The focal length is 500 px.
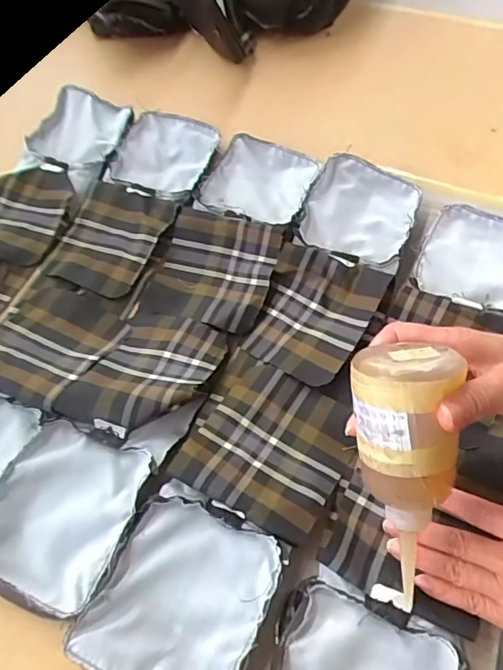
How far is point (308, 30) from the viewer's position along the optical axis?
75.3 cm

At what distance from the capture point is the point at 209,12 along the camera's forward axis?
0.675 meters

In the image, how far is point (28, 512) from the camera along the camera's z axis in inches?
15.56

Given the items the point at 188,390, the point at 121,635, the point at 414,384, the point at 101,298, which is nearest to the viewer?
the point at 414,384

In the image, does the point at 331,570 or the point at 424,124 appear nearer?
the point at 331,570

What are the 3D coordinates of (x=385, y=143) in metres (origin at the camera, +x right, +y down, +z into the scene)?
(0.164, -0.235, 0.622)

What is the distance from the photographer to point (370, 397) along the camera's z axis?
29.5 cm

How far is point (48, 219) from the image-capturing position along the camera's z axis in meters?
0.550

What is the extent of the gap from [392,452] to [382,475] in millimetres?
19

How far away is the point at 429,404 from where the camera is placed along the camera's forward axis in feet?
0.922

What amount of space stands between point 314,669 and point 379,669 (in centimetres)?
4.5

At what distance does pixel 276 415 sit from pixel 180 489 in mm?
102

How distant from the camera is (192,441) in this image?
406 millimetres

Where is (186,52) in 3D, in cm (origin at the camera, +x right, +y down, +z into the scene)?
(-9.0, -38.9, 69.4)

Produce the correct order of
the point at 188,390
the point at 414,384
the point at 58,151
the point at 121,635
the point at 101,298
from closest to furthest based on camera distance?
the point at 414,384 → the point at 121,635 → the point at 188,390 → the point at 101,298 → the point at 58,151

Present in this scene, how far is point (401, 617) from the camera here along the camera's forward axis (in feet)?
1.140

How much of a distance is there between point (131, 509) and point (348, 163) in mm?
418

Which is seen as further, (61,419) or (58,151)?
(58,151)

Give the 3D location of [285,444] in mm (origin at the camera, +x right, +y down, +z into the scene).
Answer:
(28, 92, 421)

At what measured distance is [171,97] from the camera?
2.389 ft

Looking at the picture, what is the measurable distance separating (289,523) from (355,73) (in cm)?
60.7

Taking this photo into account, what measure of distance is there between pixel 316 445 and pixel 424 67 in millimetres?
603
